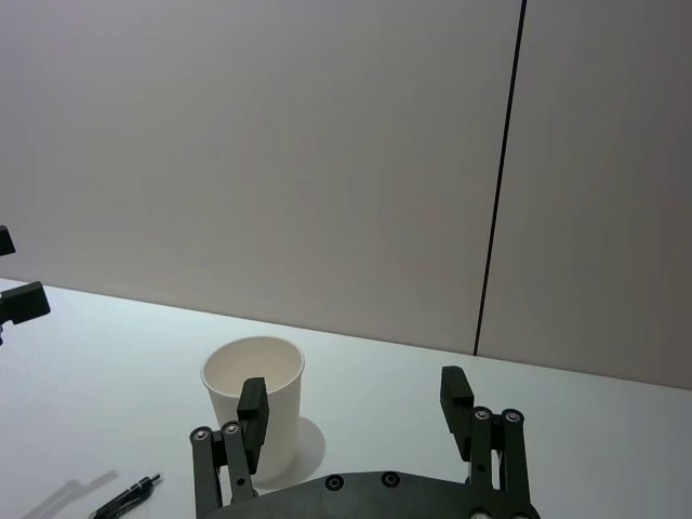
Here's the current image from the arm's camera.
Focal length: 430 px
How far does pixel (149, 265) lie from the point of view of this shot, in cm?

The camera is separated from pixel (149, 265) by 70.5 cm.

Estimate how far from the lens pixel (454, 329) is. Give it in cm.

The distance from the camera to pixel (454, 329) comes out to 58.0 cm.

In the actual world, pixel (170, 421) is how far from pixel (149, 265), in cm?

A string stretched from pixel (170, 421) to pixel (149, 265) would measure 30.9 cm.

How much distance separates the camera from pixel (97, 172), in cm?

The z-distance from the camera to pixel (97, 172) is 65.2 cm.

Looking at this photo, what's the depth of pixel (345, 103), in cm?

Relative to the camera, pixel (345, 103) sits at a depth of 49.8 cm.

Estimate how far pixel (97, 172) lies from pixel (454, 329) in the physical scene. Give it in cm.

Pixel (454, 329) and pixel (97, 172) sit about 58.3 cm from each other.

